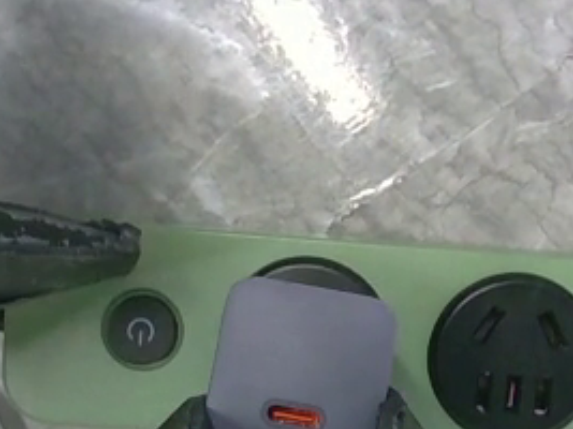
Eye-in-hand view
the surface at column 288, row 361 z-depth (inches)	5.1
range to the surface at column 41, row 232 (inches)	4.6
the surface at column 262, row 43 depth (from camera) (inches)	8.3
